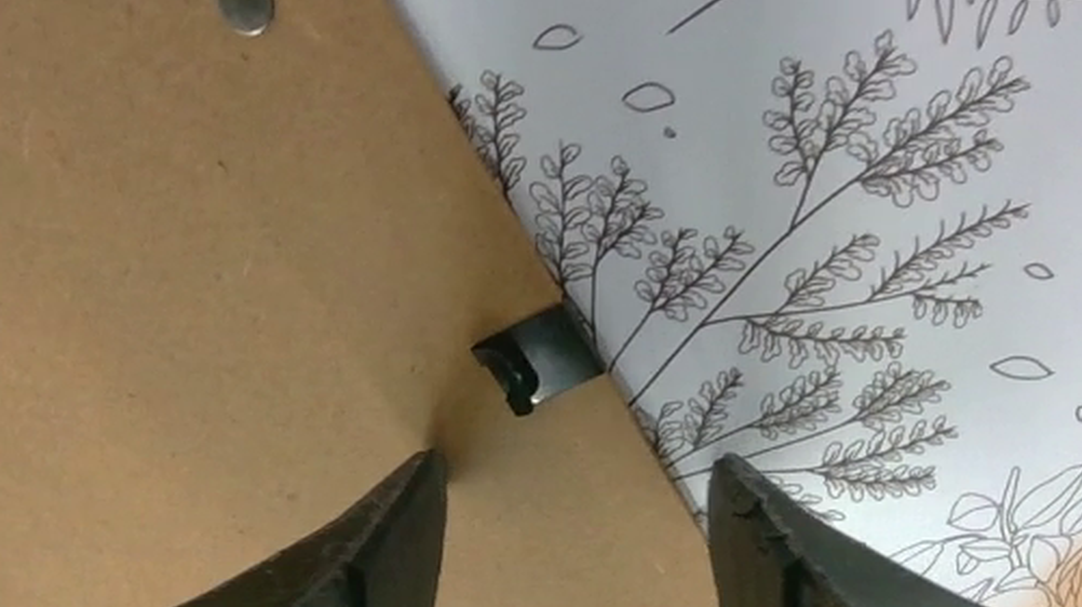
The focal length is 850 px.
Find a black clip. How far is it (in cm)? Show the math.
Position in the image: (536, 355)
Edge pixels: (497, 381), (584, 333)
Span in pixels = √((584 - 497)² + (381 - 333)²) = 99 px
Physical span ≈ 1.7 cm
Distance = focal length × physical span / span in pixels = 850 × 1.7 / 99 = 14.6 cm
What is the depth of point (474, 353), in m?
0.143
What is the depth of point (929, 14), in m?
0.113
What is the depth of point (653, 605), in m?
0.173
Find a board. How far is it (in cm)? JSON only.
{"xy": [115, 286], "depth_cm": 14.2}
